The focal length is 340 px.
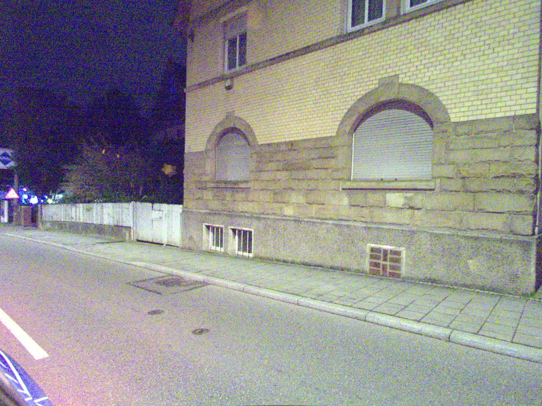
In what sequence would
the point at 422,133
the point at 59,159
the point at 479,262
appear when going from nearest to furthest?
the point at 479,262 → the point at 422,133 → the point at 59,159

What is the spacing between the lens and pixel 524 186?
490 cm

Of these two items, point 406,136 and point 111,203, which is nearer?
point 406,136

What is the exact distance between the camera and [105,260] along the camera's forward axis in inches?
379

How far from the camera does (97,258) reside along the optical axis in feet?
32.3

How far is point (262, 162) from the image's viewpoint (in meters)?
8.63

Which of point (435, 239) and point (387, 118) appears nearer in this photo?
point (435, 239)

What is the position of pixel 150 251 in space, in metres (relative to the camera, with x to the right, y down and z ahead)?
(-3.76, 1.49, 10.70)

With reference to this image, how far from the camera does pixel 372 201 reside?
6566 millimetres

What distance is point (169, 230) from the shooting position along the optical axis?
1175 centimetres

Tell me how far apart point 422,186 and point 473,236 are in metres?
1.14

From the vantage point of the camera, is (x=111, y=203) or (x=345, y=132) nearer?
(x=345, y=132)

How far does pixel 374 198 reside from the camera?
21.4 feet

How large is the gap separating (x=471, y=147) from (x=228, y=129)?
6344 millimetres

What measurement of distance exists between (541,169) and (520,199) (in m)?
0.49

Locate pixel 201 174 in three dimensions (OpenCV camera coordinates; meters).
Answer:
(-2.13, -0.85, 10.42)

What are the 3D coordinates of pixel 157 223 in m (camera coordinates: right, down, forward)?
(-4.11, 0.70, 12.38)

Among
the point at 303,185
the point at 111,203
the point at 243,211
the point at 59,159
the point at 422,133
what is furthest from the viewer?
the point at 59,159

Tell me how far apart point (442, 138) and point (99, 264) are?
852cm

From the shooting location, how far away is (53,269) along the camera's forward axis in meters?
8.28

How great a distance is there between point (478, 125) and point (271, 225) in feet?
15.9

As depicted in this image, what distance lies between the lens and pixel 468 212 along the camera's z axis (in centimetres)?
538

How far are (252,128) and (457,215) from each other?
5.36 m
